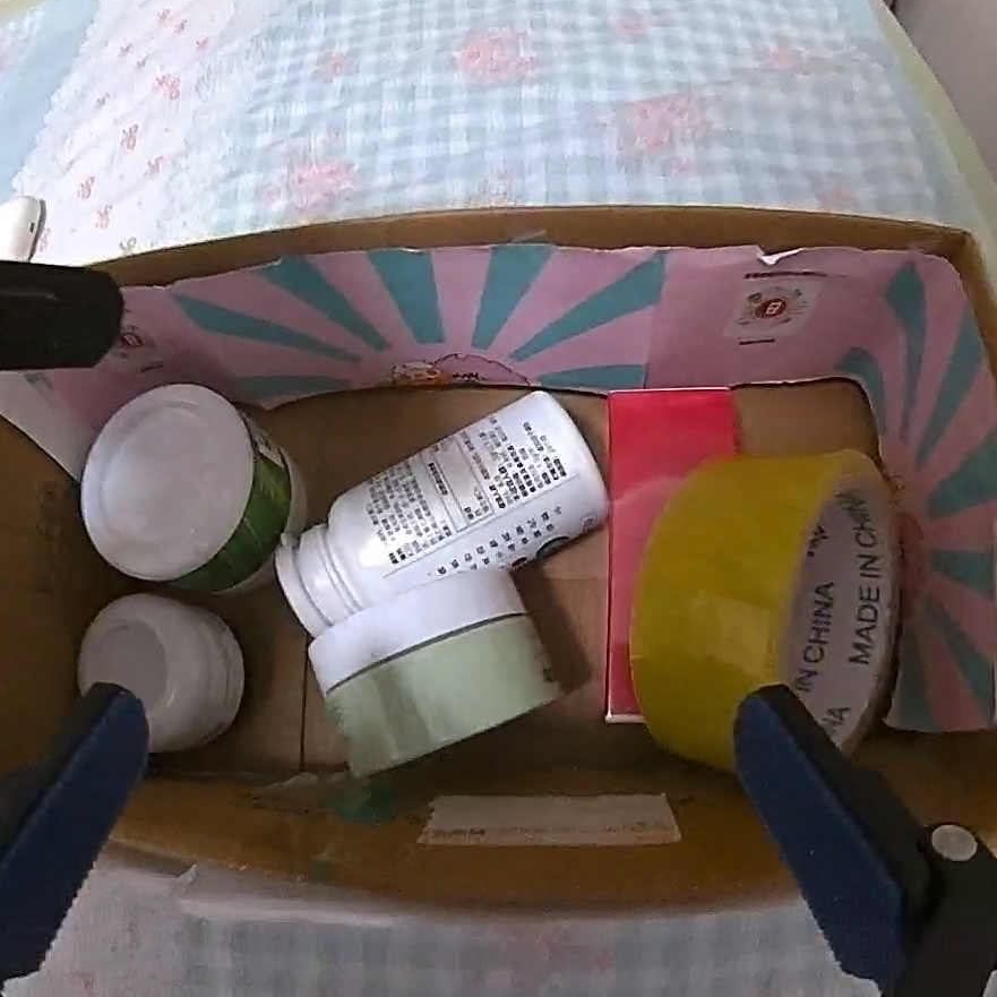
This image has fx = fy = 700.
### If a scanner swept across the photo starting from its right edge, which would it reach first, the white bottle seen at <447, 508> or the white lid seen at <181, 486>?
the white bottle

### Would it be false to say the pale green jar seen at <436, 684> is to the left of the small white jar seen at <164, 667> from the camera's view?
yes

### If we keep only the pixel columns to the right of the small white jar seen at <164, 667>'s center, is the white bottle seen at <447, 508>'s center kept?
yes

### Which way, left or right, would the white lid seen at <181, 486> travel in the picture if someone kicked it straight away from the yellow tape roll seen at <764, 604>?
left

